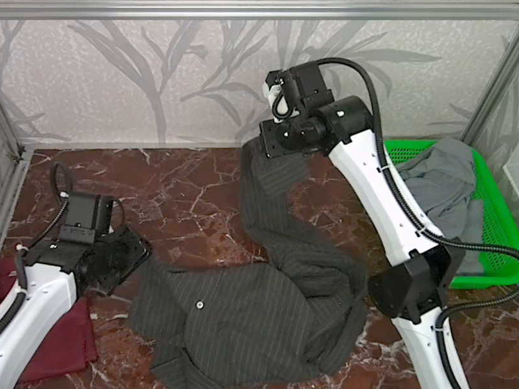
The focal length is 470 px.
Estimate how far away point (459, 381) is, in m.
0.655
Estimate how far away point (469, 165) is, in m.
1.084
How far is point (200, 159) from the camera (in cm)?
123.0
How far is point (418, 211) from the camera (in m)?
0.620
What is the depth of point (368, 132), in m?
0.654
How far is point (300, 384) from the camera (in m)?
0.862
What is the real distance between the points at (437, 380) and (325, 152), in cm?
35.2
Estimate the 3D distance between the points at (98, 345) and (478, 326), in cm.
74.7
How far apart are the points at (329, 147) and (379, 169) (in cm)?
7.8
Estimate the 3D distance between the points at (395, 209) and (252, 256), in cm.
46.7
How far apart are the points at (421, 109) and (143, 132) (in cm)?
72.8
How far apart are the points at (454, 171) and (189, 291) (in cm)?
68.1
